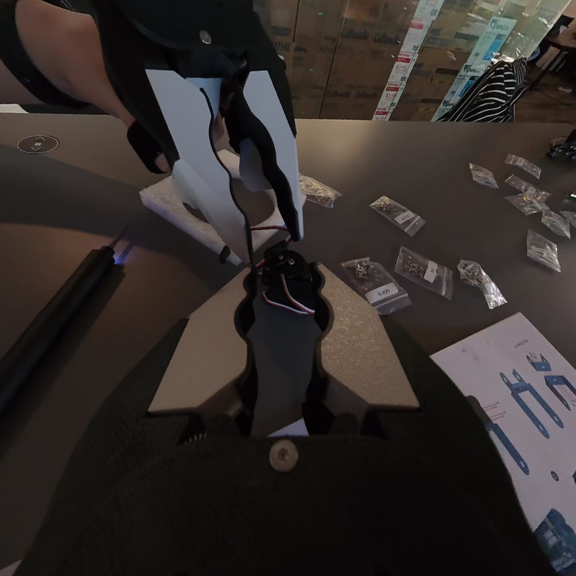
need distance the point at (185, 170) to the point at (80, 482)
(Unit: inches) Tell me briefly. The point at (185, 170) and the point at (80, 482) sit about 4.8 in from each other.
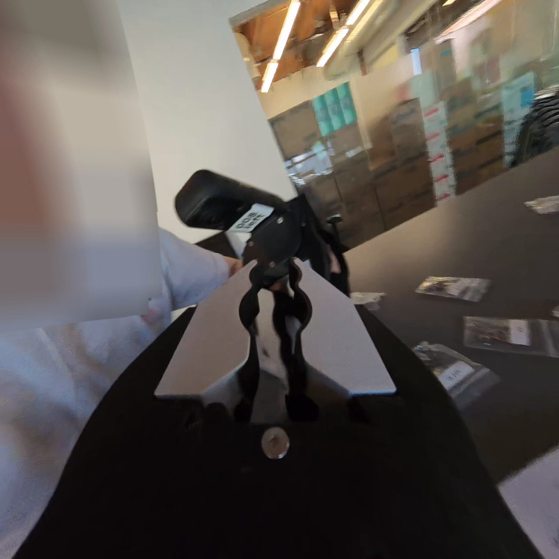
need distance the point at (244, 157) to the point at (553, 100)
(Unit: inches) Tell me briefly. The point at (244, 157) and the point at (553, 100) sit about 78.6 in from each other.
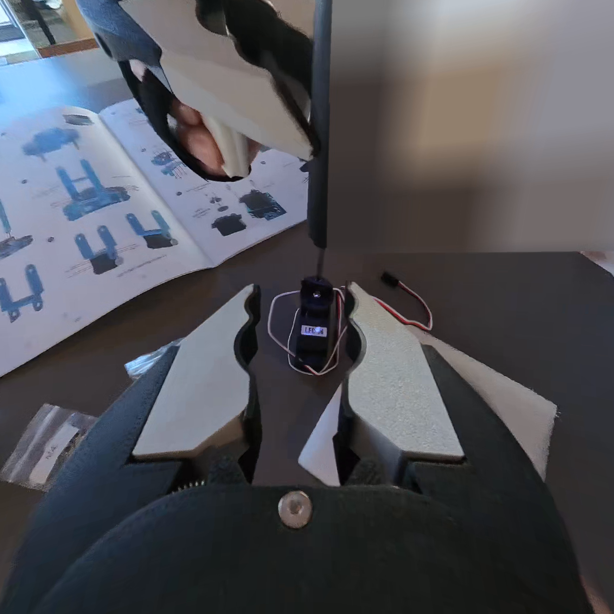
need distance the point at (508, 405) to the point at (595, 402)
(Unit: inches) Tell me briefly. The point at (508, 405) and the point at (595, 402) sit about 2.8 in from each other.
